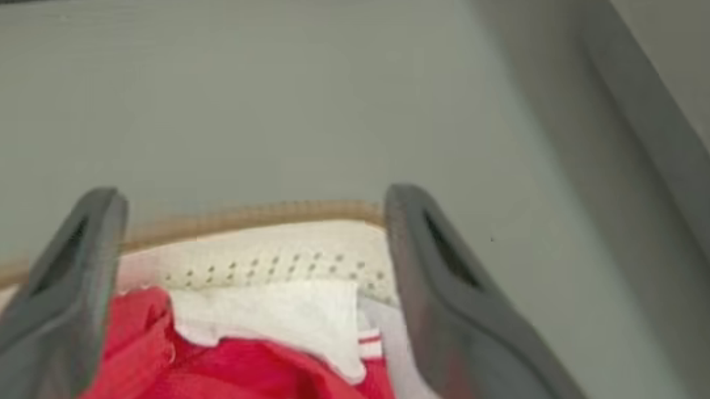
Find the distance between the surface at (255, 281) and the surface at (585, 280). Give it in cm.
29.5 cm
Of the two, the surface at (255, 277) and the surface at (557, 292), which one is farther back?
the surface at (557, 292)
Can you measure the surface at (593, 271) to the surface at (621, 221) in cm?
5.9 cm
